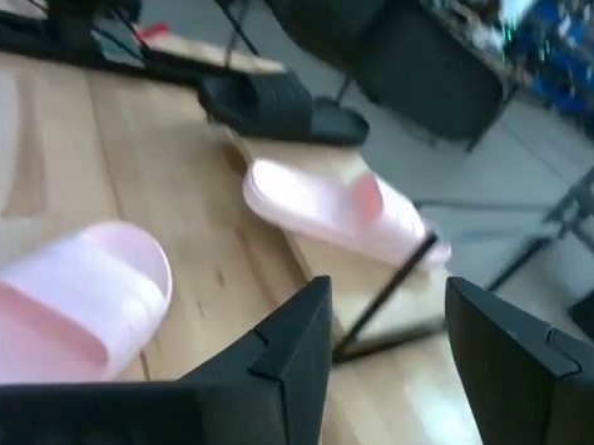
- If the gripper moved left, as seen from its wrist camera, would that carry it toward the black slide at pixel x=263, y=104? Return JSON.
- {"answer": "yes"}
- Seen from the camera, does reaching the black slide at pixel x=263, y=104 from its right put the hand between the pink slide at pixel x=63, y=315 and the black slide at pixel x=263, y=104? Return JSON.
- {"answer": "no"}
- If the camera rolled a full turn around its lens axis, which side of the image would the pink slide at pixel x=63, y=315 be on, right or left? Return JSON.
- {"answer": "left"}
